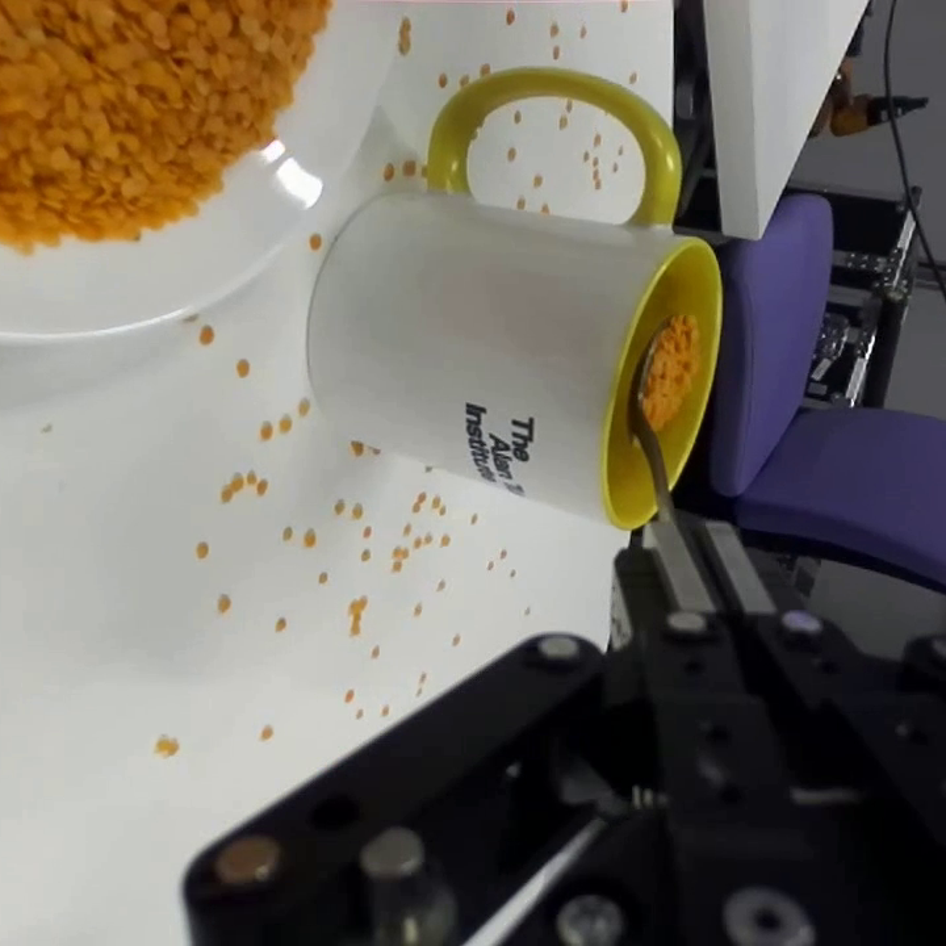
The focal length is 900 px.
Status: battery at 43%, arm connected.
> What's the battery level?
43%
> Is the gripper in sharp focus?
No, the gripper in the foreground looks somewhat blurry.
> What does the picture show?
A black gripper holds a spoon of orange lentils at the mouth of a white and yellow mug, with a bowl of lentils nearby and some spilled on the white table.
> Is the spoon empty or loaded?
Loaded
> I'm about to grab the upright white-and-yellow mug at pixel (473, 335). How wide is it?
11.4 cm
